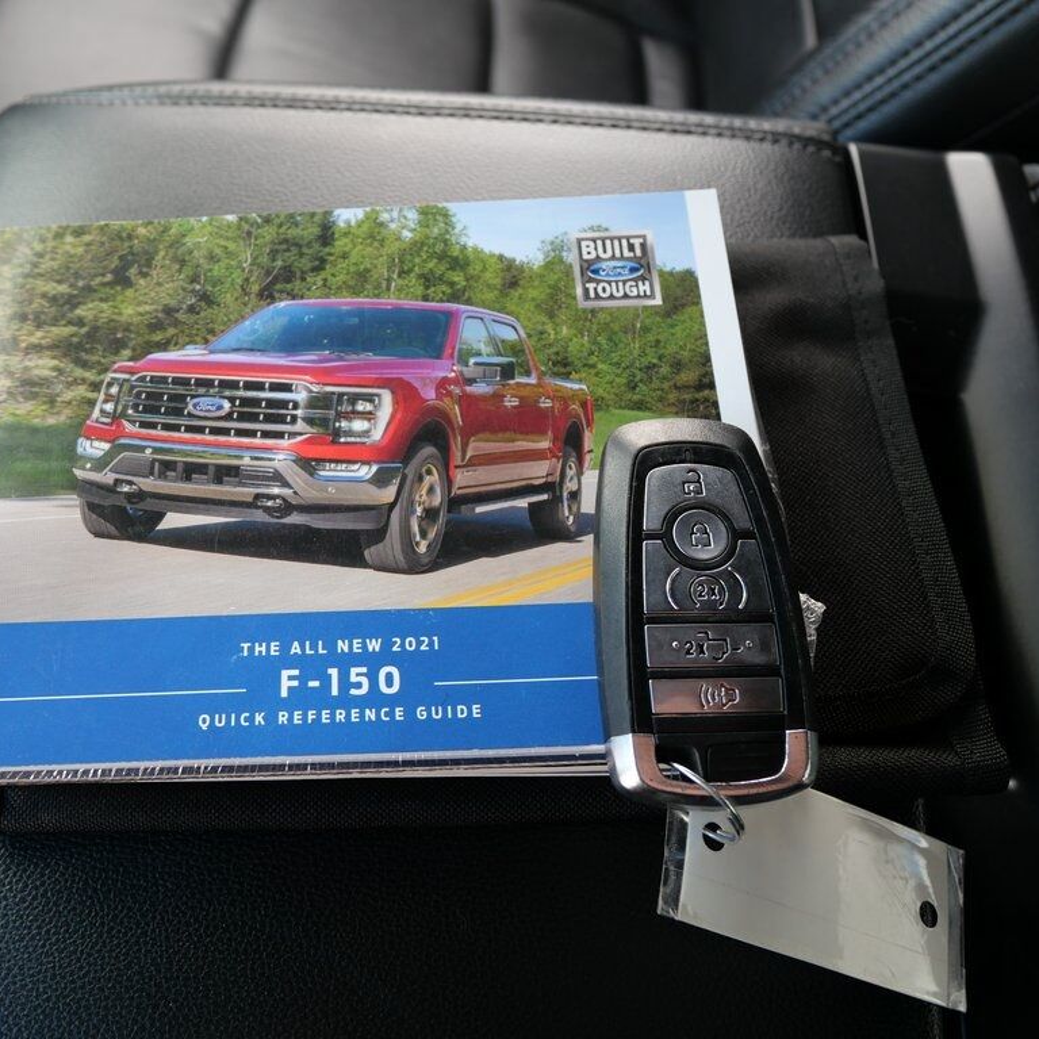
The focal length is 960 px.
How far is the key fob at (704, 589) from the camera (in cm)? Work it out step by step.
Edge pixels: (687, 419), (714, 803)
True span ≈ 8.1 cm
Span in pixels = √((714 - 687)² + (803 - 419)²) = 385 px
Distance from the camera = focal length · true span / span in pixels = 960 · 8.1 / 385 = 20.2 cm
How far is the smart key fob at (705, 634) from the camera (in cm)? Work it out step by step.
Edge pixels: (683, 418), (715, 804)
True span ≈ 8.2 cm
Span in pixels = √((715 - 683)² + (804 - 418)²) = 387 px
Distance from the camera = focal length · true span / span in pixels = 960 · 8.2 / 387 = 20.3 cm
